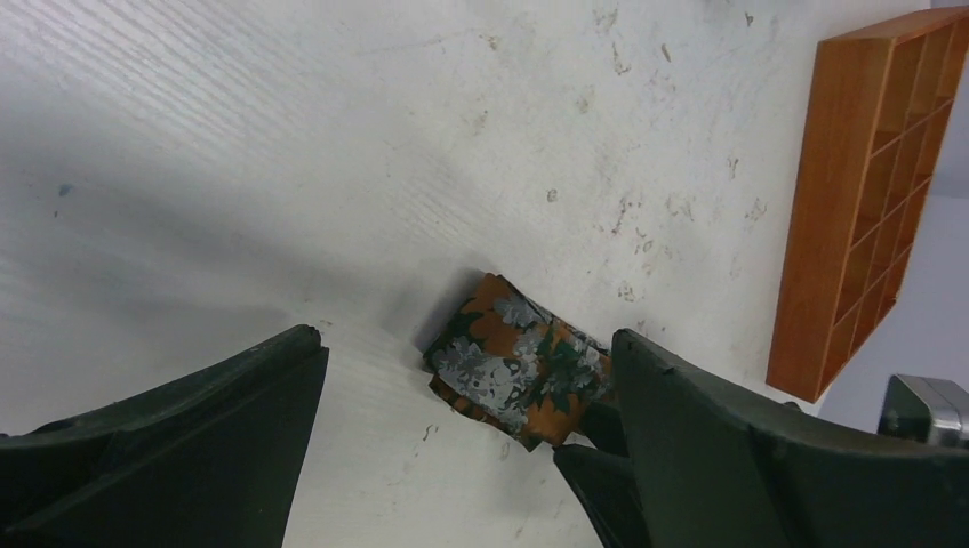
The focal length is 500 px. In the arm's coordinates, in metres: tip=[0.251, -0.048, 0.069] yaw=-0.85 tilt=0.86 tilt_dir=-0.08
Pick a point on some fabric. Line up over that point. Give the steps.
Fabric: pixel (522, 370)
Going straight down, the gripper lands at: (367, 282)
Offset right in the image ≈ 0.046 m
Offset up in the image ≈ -0.037 m
Image right, in the arm's axes = (cos(yaw), sin(yaw)) = (cos(-0.85), sin(-0.85)) = (0.660, -0.751)
Image up, in the arm's axes = (-sin(yaw), cos(yaw)) = (0.751, 0.660)
Move = offset right × image right + offset up × image up = 0.046 × (0.660, -0.751) + (-0.037) × (0.751, 0.660) = (0.003, -0.059) m
Target = tip + move = (0.251, -0.048) + (0.003, -0.059) = (0.254, -0.107) m
Distance to move = √(0.003² + (-0.059)²) = 0.059 m
Already lined up (within 0.02 m)? 0.059 ≥ 0.02, so no
